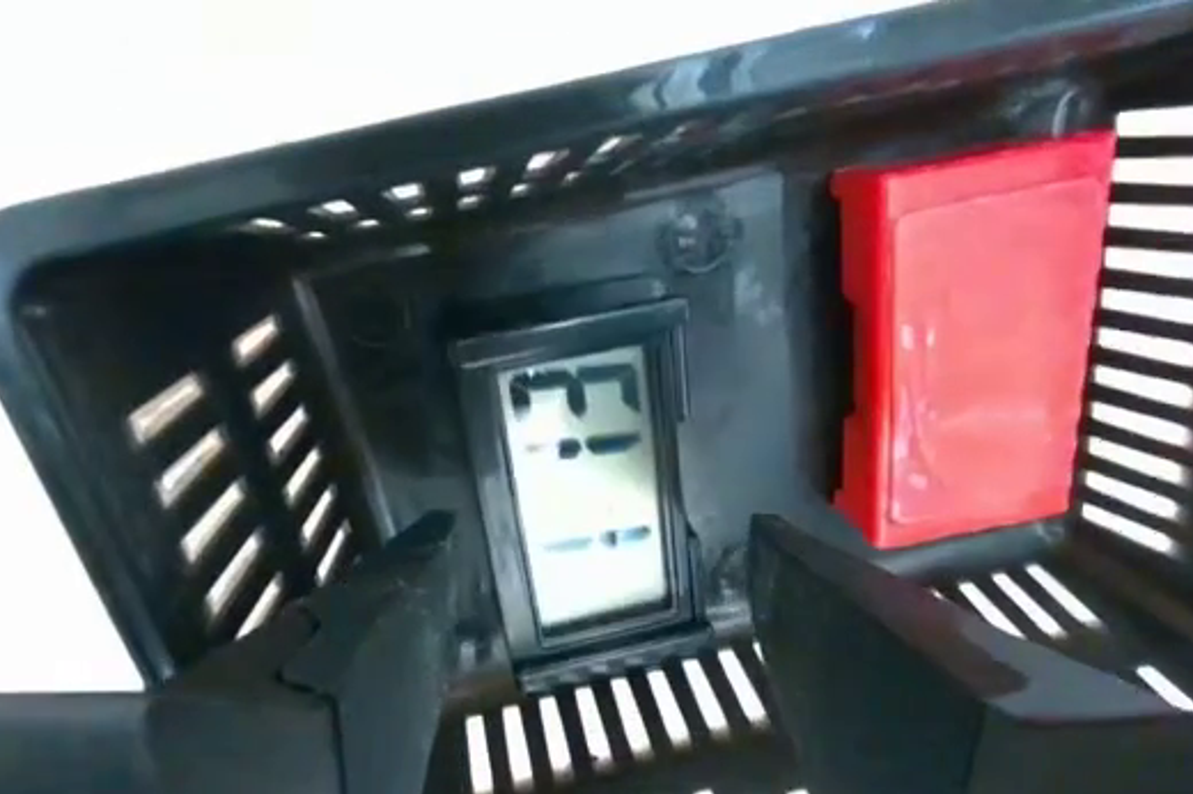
Query: Would you mind estimating how wide the red block at column 957, row 345 is?
a) 2.2 centimeters b) 3.5 centimeters c) 0.9 centimeters d) 1.4 centimeters
Result: b)
Query: Kindly provide the distance between the red block at column 957, row 345 and the black basket at column 143, row 414.
a) 11.1 centimeters b) 23.8 centimeters c) 2.4 centimeters d) 5.2 centimeters
Result: a)
Query: Would you say the small flat display gadget at column 588, row 496 or the black basket at column 143, row 414 is farther from the camera?
a) the small flat display gadget b) the black basket
Result: a)
